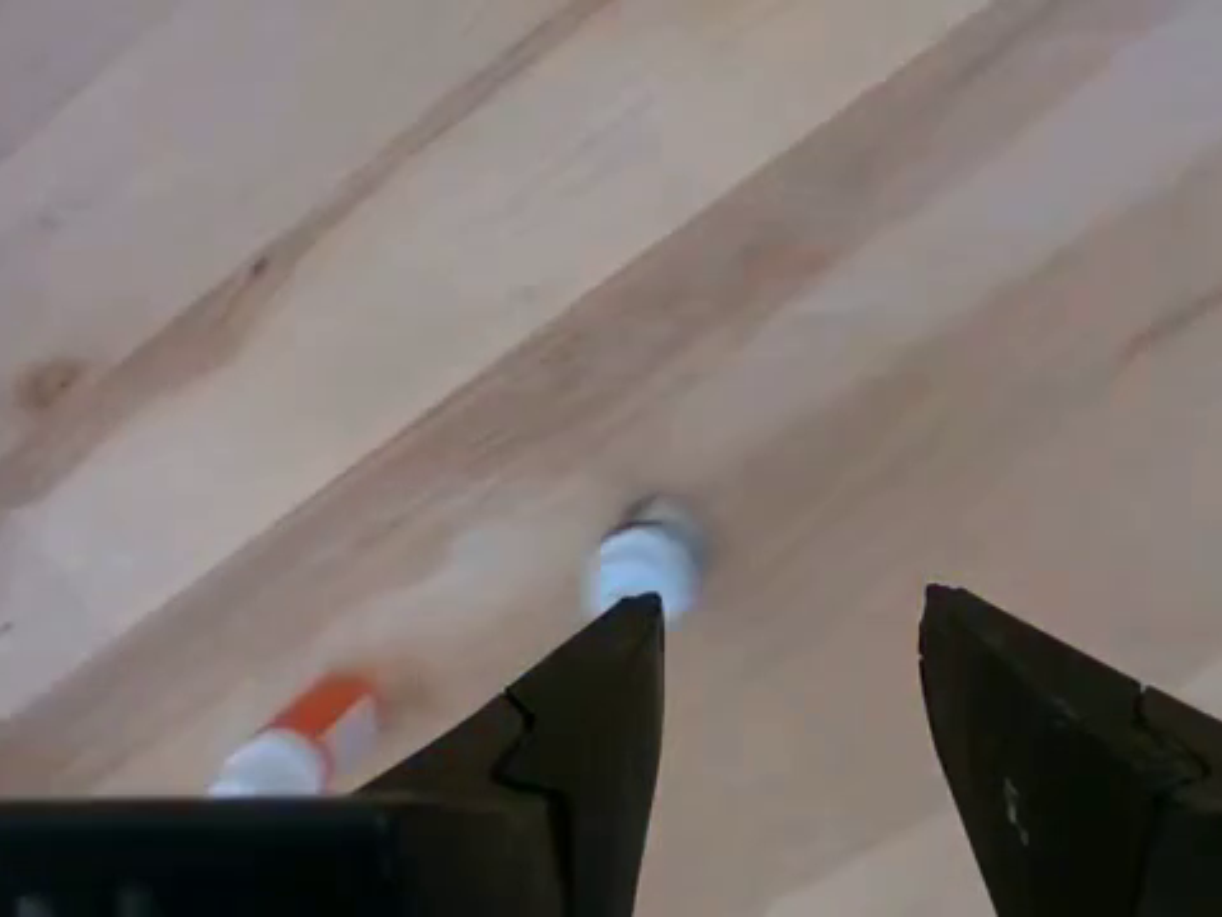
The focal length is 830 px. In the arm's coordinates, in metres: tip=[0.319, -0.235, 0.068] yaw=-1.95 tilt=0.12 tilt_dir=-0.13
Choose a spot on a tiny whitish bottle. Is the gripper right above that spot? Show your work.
Tiny whitish bottle: at (645, 561)
Where the gripper would land: (768, 489)
Error right in the picture ≈ -0.024 m
Error up in the picture ≈ -0.011 m
Picture right, in the arm's axes = (cos(yaw), sin(yaw)) = (cos(-1.95), sin(-1.95)) = (-0.370, -0.929)
Picture up, in the arm's axes = (-sin(yaw), cos(yaw)) = (0.929, -0.370)
Move = error right × picture right + error up × picture up = -0.024 × (-0.370, -0.929) + (-0.011) × (0.929, -0.370) = (-0.001, 0.026) m
New position = tip + move = (0.319, -0.235) + (-0.001, 0.026) = (0.318, -0.209) m
Length of the move = √((-0.001)² + 0.026²) = 0.026 m
Lined up (within 0.02 m)? 0.026 ≥ 0.02, so no
